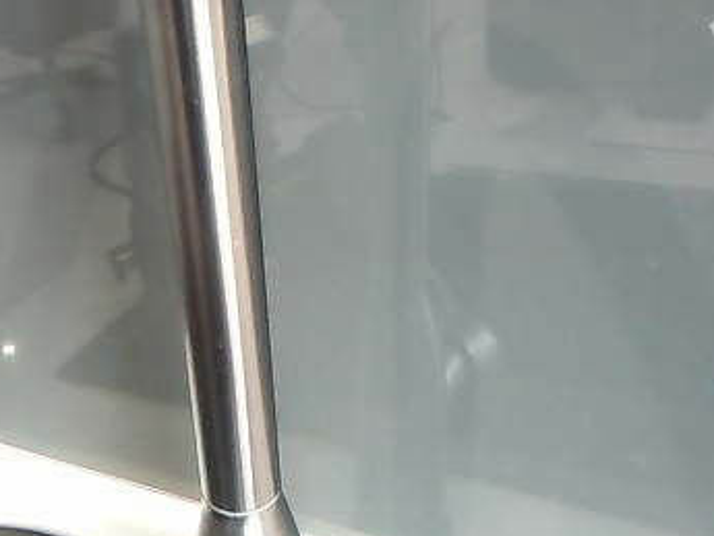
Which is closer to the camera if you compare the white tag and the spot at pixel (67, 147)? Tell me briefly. There isn't a white tag in this view.
Please tell me the depth of the faucet as seen from the camera. Tell me briefly. 242 millimetres or so.
I'd like the distance from the camera to the spot at pixel (603, 199). Tell me briefly. It's 278 millimetres away.
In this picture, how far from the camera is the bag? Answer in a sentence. I'd need a view that shows the bag, and this one doesn't.
Compute the depth of the spot at pixel (609, 11) in camera coordinates. Tell me briefly. The spot at pixel (609, 11) sits about 253 millimetres away.
